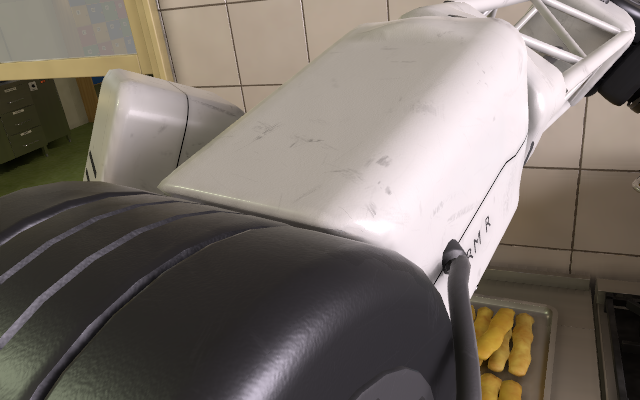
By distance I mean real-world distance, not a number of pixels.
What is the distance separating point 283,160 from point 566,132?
107.9 cm

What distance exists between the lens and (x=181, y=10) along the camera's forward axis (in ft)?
4.30

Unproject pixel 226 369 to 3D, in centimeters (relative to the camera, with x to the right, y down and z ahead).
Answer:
(-1.4, 2.5, 7.5)

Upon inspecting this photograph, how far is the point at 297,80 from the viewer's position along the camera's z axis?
0.20 metres

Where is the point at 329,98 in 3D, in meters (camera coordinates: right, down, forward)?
(0.003, -0.036, 0.184)

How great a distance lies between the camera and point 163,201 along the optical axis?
140 millimetres

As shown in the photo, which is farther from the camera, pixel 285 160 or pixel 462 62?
pixel 462 62

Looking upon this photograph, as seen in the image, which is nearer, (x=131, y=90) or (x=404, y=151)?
(x=404, y=151)

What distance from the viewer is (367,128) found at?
16.0cm

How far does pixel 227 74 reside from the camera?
1341 mm

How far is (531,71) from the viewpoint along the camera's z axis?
0.724ft

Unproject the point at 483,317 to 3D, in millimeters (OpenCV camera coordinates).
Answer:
(353, 253, 1122)

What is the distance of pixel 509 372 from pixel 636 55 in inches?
27.61

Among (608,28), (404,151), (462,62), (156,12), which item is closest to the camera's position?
(404,151)

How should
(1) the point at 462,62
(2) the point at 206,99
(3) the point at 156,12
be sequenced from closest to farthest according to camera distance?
(1) the point at 462,62 < (2) the point at 206,99 < (3) the point at 156,12

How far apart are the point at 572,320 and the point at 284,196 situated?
3.770ft

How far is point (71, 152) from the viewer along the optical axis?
582.4cm

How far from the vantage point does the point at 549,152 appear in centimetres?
112.0

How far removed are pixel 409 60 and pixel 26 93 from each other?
20.399ft

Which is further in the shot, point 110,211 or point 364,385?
point 110,211

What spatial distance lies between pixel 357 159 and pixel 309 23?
112.5 cm

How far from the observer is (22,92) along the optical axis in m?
5.42

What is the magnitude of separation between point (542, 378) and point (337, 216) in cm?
99.1
